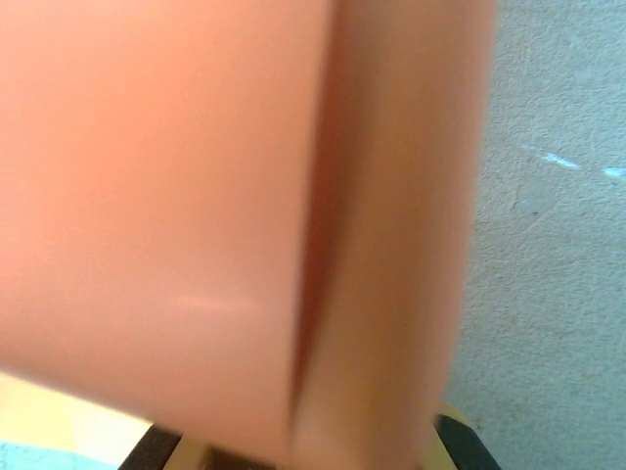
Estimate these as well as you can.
### Which would the camera see as farther away: the point at 33,87 or the point at 468,51? Use a full sentence.
Between the point at 468,51 and the point at 33,87, the one that lies farther from the camera is the point at 33,87.

### Along the viewing direction, how far away is the point at 222,345 in cm? Use a full sentence.
In camera coordinates, the point at 222,345 has a depth of 9.3 centimetres.

### camera to the point at 476,245 distance pls
Report lengths in cm. Use a full sentence.
The z-distance from the camera to the point at 476,245 is 8.2 centimetres.

